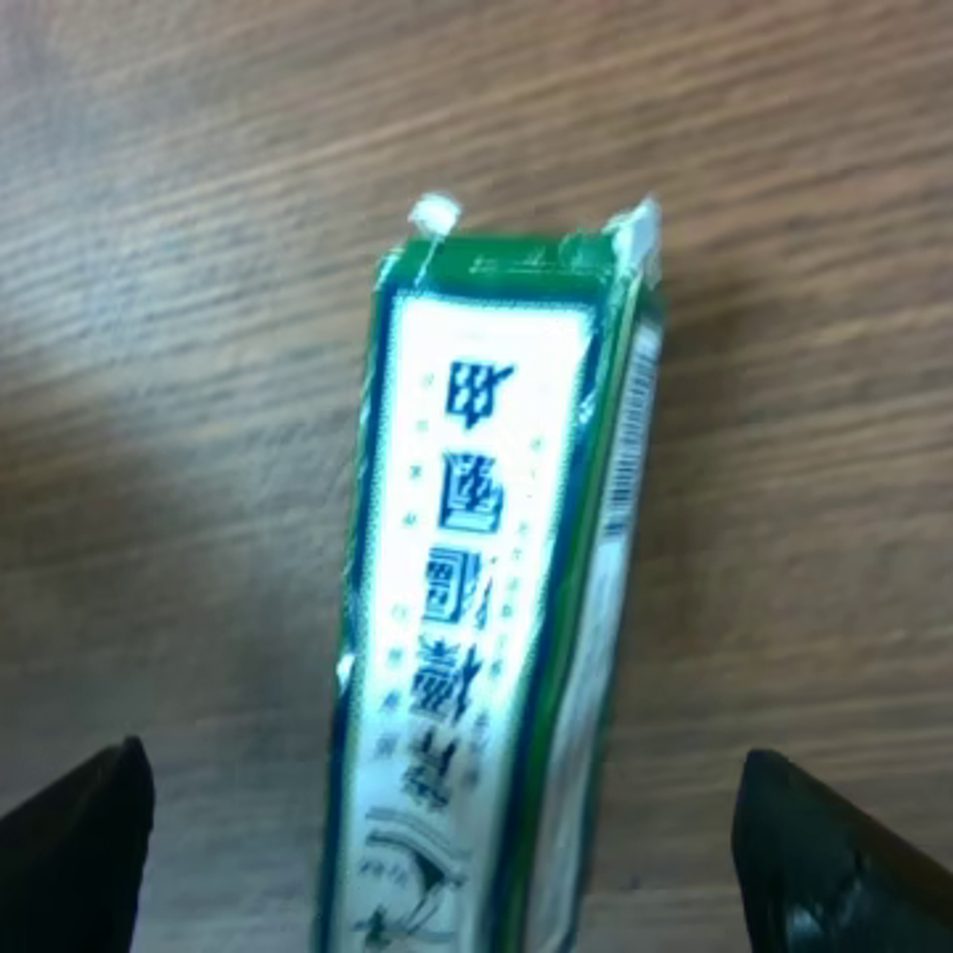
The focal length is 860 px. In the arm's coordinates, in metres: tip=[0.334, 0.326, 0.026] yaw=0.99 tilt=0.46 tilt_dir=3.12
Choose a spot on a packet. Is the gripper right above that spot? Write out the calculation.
Packet: at (517, 316)
Spot straight below the gripper: (442, 786)
Gap right in the image ≈ 0.009 m
Gap up in the image ≈ 0.052 m
Image right, in the arm's axes = (cos(yaw), sin(yaw)) = (cos(0.99), sin(0.99)) = (0.549, 0.836)
Image up, in the arm's axes = (-sin(yaw), cos(yaw)) = (-0.836, 0.549)
Move = gap right · image right + gap up · image up = 0.009 · (0.549, 0.836) + 0.052 · (-0.836, 0.549) = (-0.039, 0.036) m
Goal = tip + move = (0.334, 0.326) + (-0.039, 0.036) = (0.295, 0.362) m
Distance to move = √((-0.039)² + 0.036²) = 0.053 m
Lined up (within 0.02 m)? 0.053 ≥ 0.02, so no
